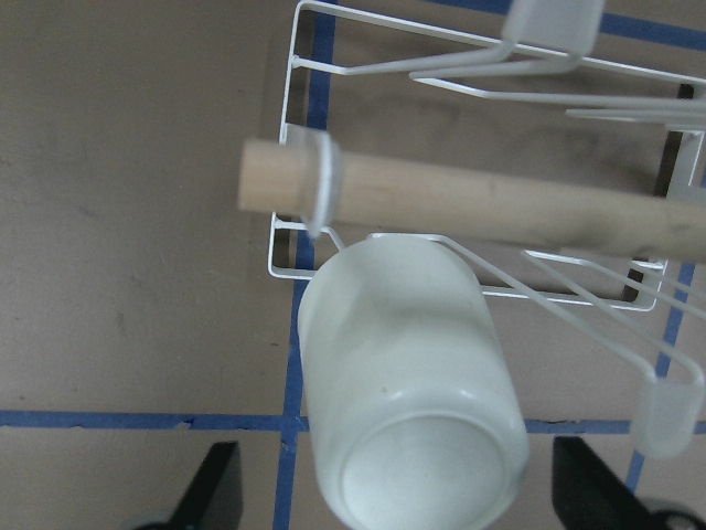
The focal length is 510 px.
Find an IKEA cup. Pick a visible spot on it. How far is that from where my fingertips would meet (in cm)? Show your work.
Where the fingertips would meet: pixel (392, 450), depth ≈ 16.0 cm
IKEA cup: pixel (417, 425), depth ≈ 12.6 cm
Forward = object depth - fingertip depth = 12.6 - 16.0 = -3.4 cm
Right of the fingertips ≈ 0.4 cm
Down from the fingertips ≈ -1.8 cm
Distance = √(forward² + right² + down²) = √((-3.4)² + 0.4² + (-1.8)²) = 3.9 cm
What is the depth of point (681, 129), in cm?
28.9
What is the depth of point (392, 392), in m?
0.126
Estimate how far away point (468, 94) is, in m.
0.265
